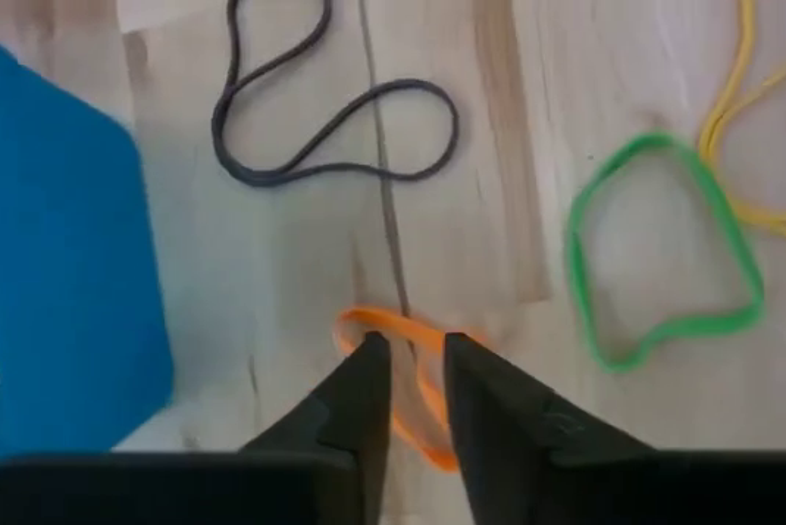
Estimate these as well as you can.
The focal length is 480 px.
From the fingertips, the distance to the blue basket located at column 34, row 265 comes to 9.6 centimetres.
